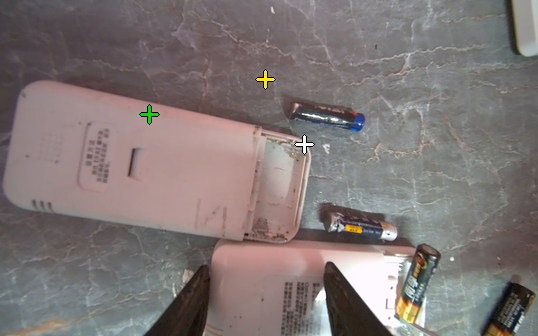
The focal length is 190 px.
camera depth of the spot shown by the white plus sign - 101 mm
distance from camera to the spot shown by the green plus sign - 85 mm
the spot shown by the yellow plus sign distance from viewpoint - 108 mm
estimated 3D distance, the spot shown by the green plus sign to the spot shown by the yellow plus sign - 62 mm
